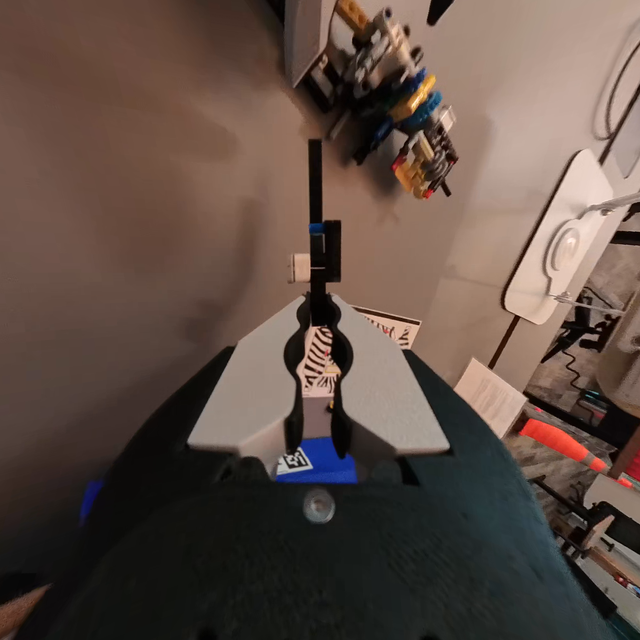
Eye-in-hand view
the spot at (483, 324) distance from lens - 387 millimetres
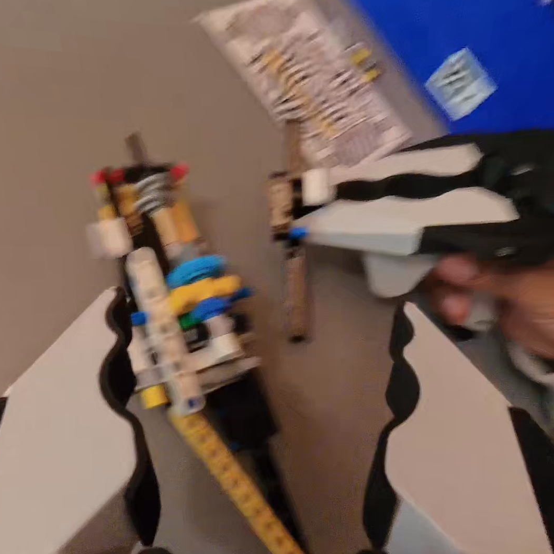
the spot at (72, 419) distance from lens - 79 millimetres
